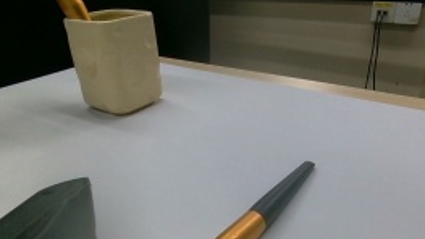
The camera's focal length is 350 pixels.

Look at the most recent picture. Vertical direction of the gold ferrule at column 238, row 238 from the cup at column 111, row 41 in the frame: down
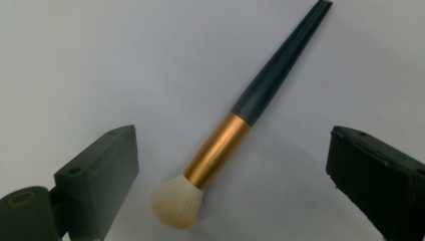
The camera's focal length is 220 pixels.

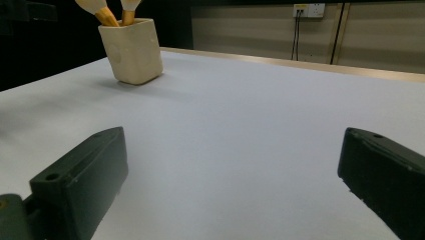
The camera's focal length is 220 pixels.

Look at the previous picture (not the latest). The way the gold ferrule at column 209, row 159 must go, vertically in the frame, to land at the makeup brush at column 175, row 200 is down.
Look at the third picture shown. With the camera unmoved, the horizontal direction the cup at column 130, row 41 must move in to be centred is right.
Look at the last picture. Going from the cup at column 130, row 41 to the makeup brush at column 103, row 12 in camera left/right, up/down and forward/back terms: 5.1 centimetres to the left, 5.4 centimetres up and 0.6 centimetres forward.
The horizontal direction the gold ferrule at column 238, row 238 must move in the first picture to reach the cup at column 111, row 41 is left.
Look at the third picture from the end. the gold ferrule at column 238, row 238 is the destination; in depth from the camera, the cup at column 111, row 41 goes closer
